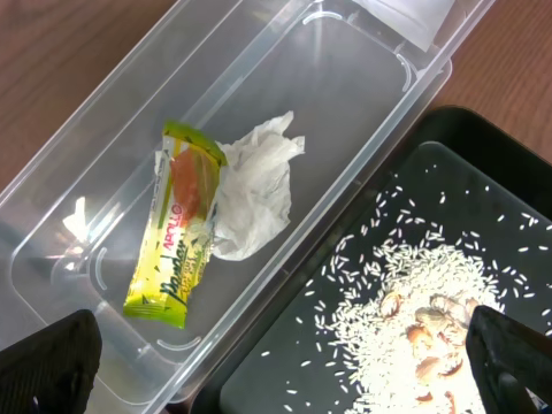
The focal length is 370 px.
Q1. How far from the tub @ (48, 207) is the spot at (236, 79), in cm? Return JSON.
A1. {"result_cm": 16.6}

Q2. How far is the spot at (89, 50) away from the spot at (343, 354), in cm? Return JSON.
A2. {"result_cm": 32.5}

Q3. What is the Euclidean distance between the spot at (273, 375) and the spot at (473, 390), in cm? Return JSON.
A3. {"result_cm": 13.2}

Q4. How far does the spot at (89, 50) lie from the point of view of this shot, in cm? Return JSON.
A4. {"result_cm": 32.3}

